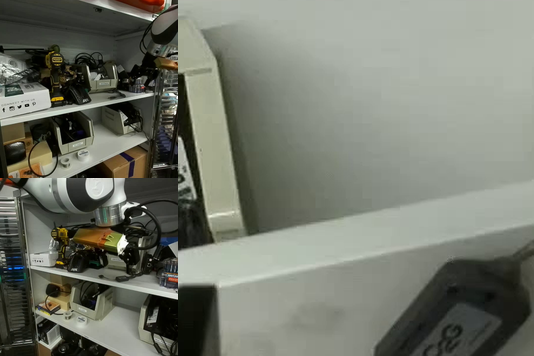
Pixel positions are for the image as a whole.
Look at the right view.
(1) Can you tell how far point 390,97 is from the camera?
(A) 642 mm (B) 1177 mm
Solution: A
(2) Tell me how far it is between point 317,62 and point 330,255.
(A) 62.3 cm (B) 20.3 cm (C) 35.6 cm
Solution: C
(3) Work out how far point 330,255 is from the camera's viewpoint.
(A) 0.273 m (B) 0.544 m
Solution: A
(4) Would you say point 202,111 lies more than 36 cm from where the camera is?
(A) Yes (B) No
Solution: A
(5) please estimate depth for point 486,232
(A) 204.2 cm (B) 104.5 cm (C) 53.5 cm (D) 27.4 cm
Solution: D
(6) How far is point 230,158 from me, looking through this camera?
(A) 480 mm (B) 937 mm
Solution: A
